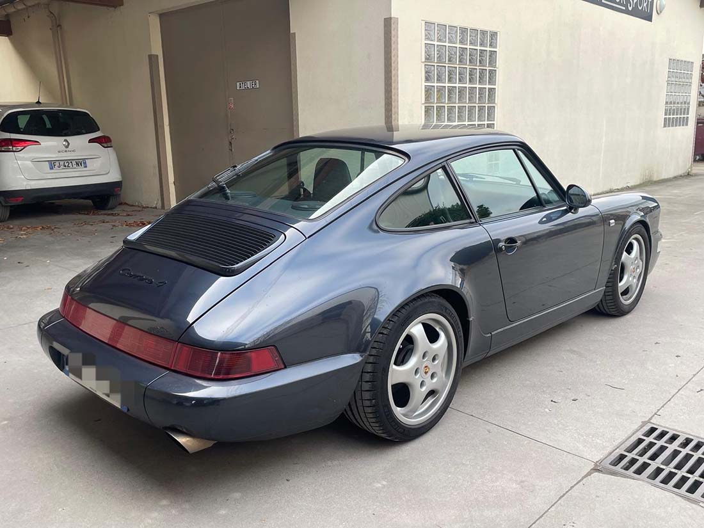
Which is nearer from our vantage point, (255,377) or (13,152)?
(255,377)

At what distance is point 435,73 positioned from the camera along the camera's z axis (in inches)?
302

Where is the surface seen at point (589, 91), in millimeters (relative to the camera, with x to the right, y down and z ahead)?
(4110, -2976, 11062)

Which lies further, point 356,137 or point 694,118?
point 694,118

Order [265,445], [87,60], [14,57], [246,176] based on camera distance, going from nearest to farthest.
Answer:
[265,445] < [246,176] < [87,60] < [14,57]

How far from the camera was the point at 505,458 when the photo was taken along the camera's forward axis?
2.87m

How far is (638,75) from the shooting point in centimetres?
1254

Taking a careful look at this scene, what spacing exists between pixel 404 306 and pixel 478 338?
0.66m

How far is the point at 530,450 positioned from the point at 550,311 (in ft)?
3.68

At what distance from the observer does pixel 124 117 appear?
10672 mm

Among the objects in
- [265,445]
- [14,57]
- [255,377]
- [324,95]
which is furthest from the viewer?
[14,57]

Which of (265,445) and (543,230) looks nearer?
(265,445)

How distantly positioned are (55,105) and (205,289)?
26.0 ft

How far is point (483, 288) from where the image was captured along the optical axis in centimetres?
328

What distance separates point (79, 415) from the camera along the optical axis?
3.29 metres

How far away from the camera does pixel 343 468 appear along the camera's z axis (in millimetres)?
2807

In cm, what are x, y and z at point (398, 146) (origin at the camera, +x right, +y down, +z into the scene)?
(24, -61, 331)

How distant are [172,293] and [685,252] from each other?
6.08 m

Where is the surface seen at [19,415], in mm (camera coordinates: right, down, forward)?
(-1705, 774, 3281)

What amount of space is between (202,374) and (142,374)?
27 cm

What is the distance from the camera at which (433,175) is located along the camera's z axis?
326 centimetres

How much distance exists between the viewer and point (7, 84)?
1417cm

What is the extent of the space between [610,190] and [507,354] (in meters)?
9.23
